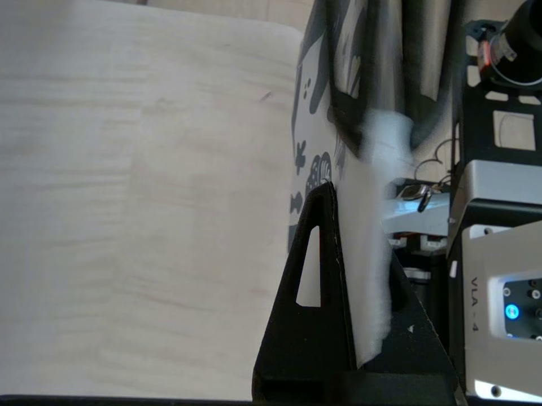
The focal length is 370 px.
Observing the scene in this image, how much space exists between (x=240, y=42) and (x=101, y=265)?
19.5cm

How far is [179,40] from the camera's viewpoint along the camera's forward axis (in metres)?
0.291

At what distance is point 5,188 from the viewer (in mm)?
256

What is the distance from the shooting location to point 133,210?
0.840 feet

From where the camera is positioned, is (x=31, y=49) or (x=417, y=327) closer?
(x=417, y=327)

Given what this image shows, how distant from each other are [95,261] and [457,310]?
0.399 meters

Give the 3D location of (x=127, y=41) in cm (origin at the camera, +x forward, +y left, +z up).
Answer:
(28.8, 10.8, 12.3)

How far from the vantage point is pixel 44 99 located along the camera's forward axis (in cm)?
27.4

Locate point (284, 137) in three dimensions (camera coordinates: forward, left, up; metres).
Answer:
(0.277, -0.011, 0.049)

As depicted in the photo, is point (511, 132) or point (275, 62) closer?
point (275, 62)

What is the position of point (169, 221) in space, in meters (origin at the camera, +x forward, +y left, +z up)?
(0.255, 0.068, -0.013)

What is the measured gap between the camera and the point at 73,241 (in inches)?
9.80

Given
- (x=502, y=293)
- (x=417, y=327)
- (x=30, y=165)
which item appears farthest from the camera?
(x=502, y=293)

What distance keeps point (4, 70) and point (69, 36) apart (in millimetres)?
51

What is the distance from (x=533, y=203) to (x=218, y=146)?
39.4 centimetres

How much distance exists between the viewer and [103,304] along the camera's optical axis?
23.9cm

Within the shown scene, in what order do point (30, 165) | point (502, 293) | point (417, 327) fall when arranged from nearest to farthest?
point (417, 327)
point (30, 165)
point (502, 293)

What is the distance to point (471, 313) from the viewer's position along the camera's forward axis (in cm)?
39.9

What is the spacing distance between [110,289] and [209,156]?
110mm

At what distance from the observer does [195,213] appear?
25.8cm

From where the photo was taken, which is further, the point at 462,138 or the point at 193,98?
the point at 462,138

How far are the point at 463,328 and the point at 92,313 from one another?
1.280 feet

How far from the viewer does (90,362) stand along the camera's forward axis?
0.751ft
